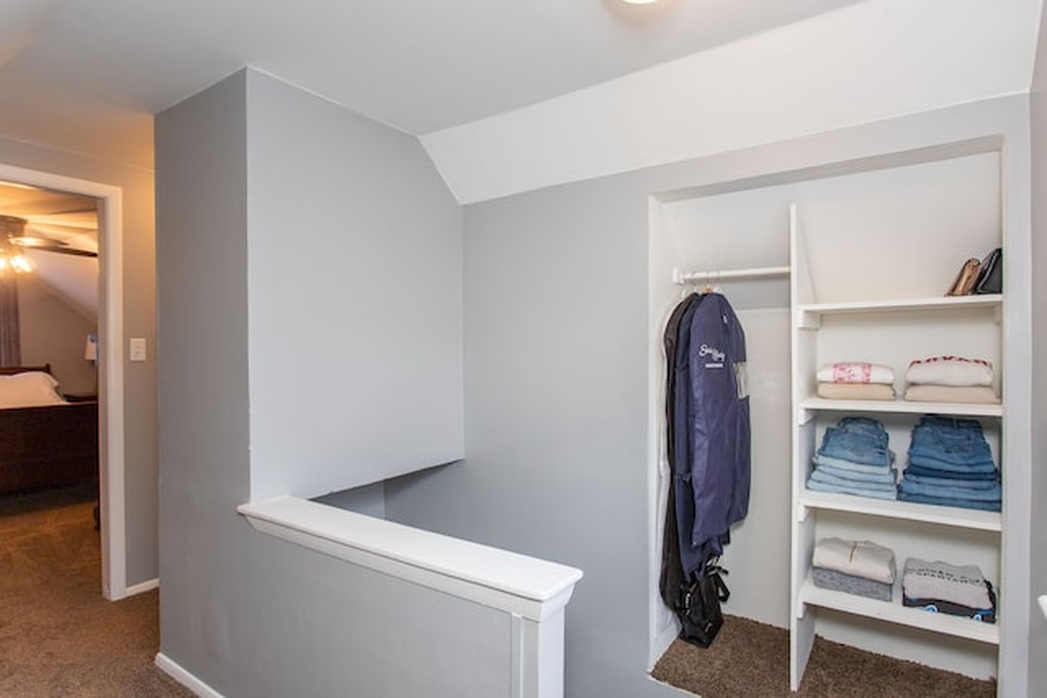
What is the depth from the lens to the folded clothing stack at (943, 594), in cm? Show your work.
Edges: (901, 578), (996, 597)
True size parallel to the image plane: about 30.1 cm
Size in pixels = sqrt((996 - 901)^2 + (597 - 578)^2) = 97 px
Focal length: about 560 px
Depth = focal length * true size / size in pixels = 560 * 30.1 / 97 = 173.8 cm
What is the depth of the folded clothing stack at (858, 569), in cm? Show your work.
Edges: (811, 558), (896, 575)
True size parallel to the image plane: about 29.3 cm
Size in pixels = sqrt((896 - 811)^2 + (575 - 558)^2) = 87 px
Depth = focal length * true size / size in pixels = 560 * 29.3 / 87 = 188.6 cm
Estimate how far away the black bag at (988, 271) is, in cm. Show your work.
Edges: (994, 249), (993, 294)
True size parallel to the image plane: about 13.4 cm
Size in pixels = sqrt((994 - 993)^2 + (294 - 249)^2) = 45 px
Depth = focal length * true size / size in pixels = 560 * 13.4 / 45 = 166.8 cm
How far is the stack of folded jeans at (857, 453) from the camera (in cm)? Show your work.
Edges: (807, 480), (897, 479)
True size parallel to the image plane: about 31.7 cm
Size in pixels = sqrt((897 - 807)^2 + (480 - 479)^2) = 90 px
Depth = focal length * true size / size in pixels = 560 * 31.7 / 90 = 197.2 cm
